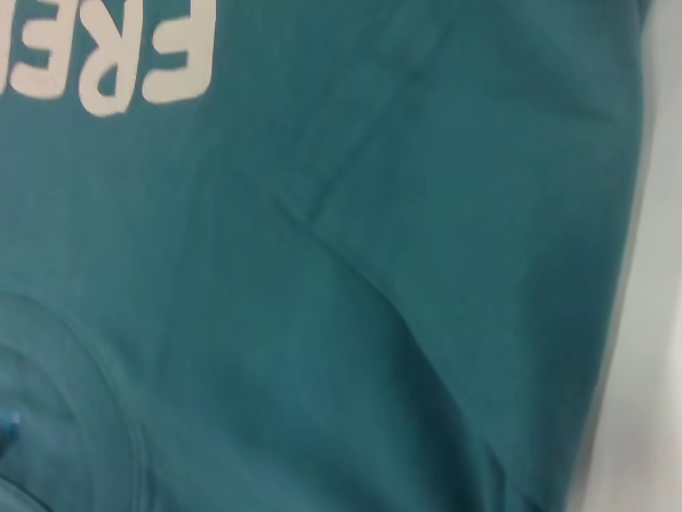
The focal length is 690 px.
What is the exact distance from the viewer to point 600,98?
20.8cm

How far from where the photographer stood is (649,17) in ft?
0.677

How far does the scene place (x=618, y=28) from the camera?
203 mm

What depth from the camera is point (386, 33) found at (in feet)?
0.780

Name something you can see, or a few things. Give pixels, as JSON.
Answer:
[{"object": "collar curve", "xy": [82, 384]}, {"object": "letters", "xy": [117, 53]}]

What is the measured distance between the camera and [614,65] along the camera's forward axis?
0.671 ft

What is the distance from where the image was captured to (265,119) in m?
0.255

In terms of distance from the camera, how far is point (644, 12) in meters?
0.206

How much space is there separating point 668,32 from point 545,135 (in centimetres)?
4.4

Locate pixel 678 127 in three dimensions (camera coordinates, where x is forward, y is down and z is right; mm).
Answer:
(200, -37, 97)

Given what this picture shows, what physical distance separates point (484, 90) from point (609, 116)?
0.129 feet

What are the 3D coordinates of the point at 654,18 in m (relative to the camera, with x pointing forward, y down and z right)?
(0.206, -0.070, 0.092)

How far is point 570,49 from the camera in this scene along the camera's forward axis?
0.207m
